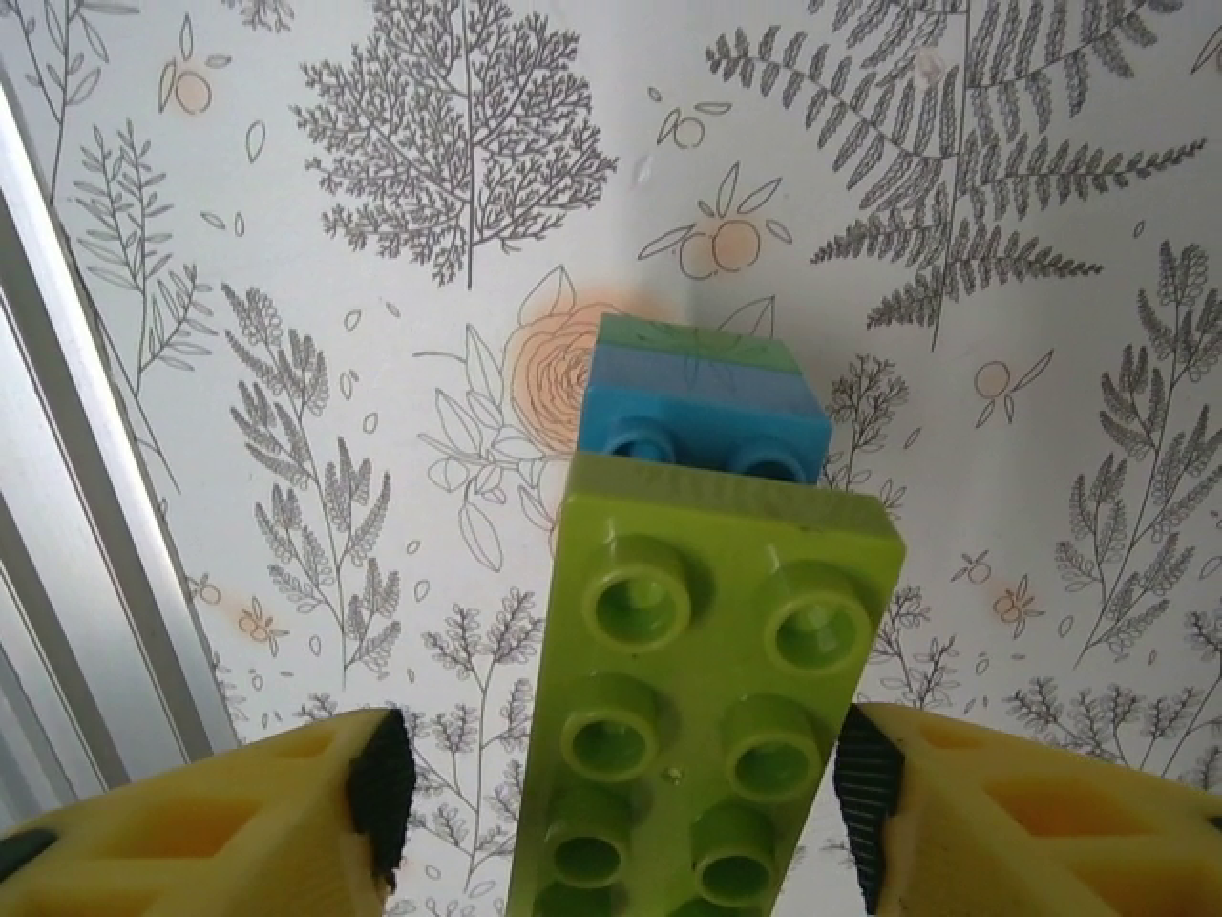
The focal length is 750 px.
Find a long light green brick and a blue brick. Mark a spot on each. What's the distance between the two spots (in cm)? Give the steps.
Long light green brick: pixel (716, 650), depth ~ 8.7 cm
Blue brick: pixel (697, 411), depth ~ 10.6 cm
Gap in the image plane ~ 2.9 cm
Depth gap = 10.6 - 8.7 = 1.9 cm
Distance = sqrt(gap in the image plane**2 + depth gap**2) = sqrt(2.9**2 + 1.9**2) = 3.5 cm
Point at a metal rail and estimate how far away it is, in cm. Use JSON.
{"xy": [77, 478], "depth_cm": 18.6}
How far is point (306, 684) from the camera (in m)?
0.21
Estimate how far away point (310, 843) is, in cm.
6.6
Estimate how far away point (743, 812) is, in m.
0.09
